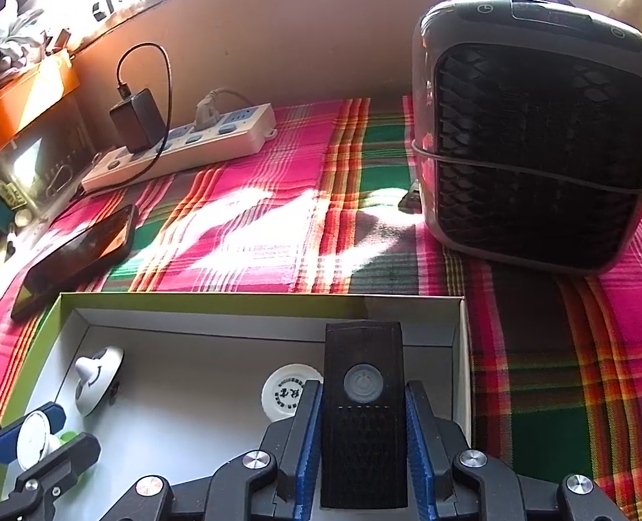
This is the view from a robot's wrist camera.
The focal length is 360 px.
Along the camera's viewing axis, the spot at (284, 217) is 0.243 meters out.
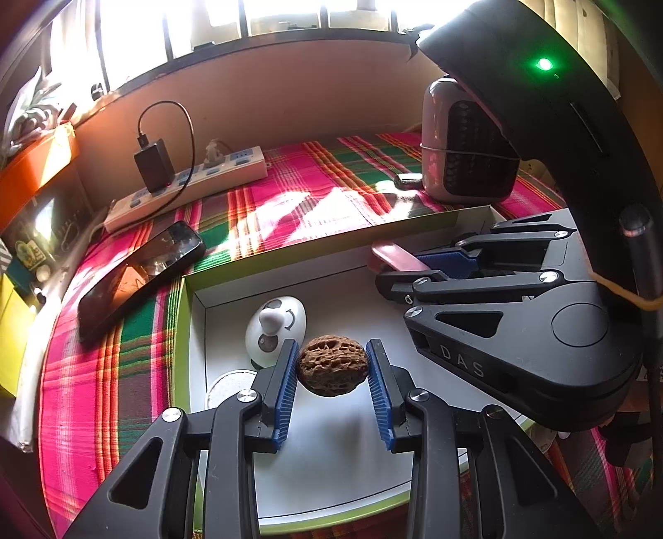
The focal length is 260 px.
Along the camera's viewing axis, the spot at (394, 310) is 0.161 meters out.
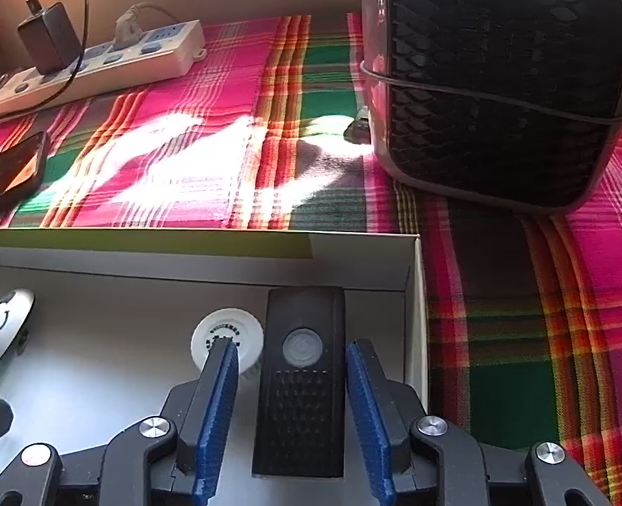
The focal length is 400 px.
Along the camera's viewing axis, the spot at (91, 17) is 0.393 meters out.
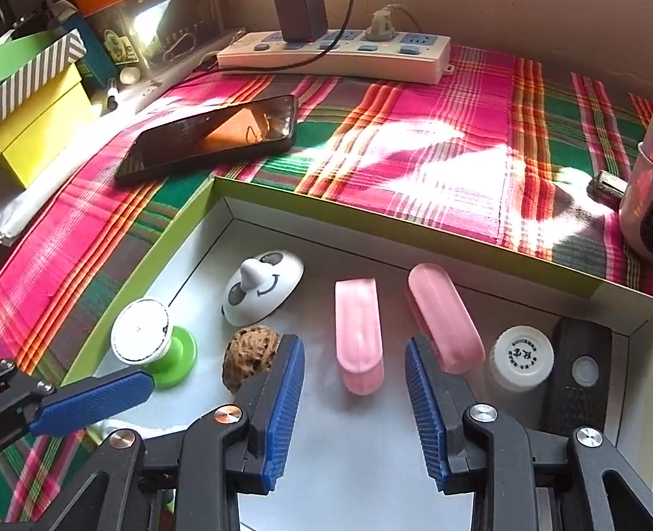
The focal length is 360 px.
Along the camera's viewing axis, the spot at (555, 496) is 0.059 meters out.
